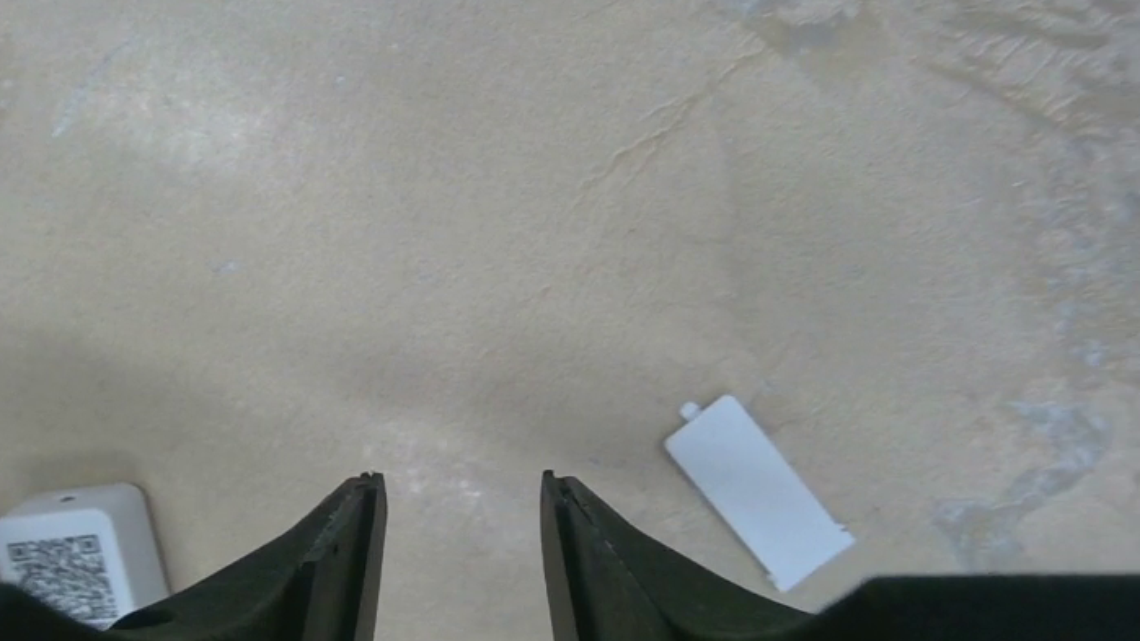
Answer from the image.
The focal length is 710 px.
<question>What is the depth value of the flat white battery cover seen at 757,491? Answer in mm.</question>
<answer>205 millimeters.</answer>
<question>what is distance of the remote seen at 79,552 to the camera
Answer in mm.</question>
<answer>190 millimeters.</answer>
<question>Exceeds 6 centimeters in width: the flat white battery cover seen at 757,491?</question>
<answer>No.</answer>
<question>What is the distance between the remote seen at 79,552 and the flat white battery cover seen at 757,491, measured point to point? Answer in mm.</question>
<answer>190 millimeters.</answer>
